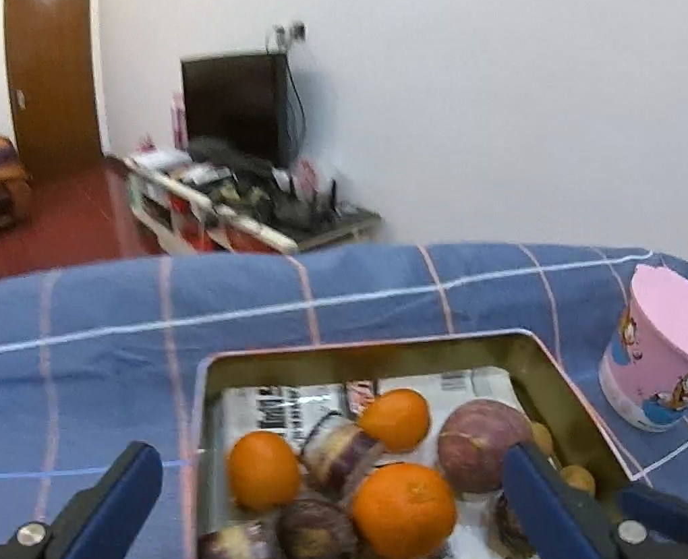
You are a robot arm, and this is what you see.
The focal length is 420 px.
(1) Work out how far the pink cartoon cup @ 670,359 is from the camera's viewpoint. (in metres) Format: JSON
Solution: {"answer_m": 0.194}
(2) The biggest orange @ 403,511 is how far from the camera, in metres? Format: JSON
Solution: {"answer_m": 0.149}
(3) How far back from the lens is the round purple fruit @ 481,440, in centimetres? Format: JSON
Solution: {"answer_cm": 17.1}
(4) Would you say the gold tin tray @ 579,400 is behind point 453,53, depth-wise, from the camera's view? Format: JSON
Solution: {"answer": false}
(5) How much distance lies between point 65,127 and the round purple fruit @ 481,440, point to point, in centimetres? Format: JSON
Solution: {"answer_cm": 435.2}
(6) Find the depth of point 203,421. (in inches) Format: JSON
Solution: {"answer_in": 7.0}
